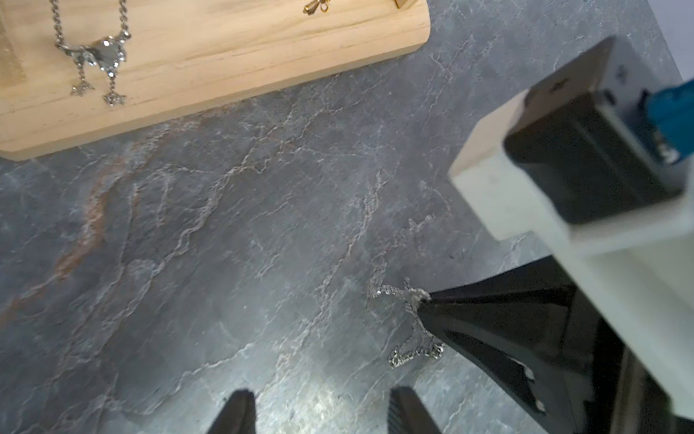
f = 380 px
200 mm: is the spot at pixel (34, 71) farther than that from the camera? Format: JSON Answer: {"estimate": false}
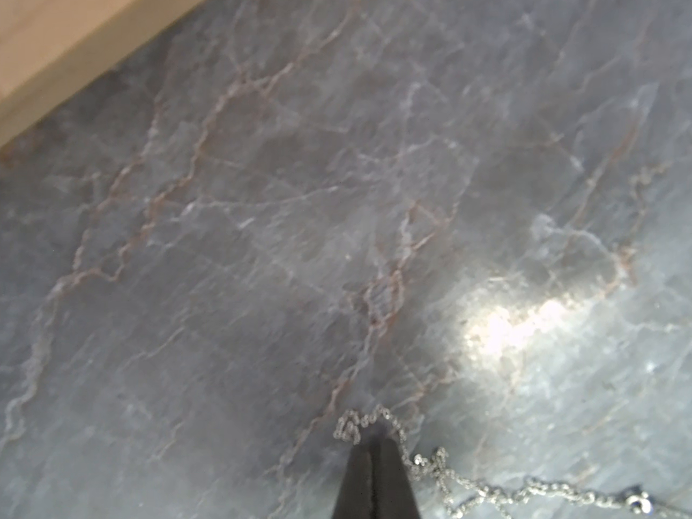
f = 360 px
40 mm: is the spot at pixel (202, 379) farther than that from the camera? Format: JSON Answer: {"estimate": true}
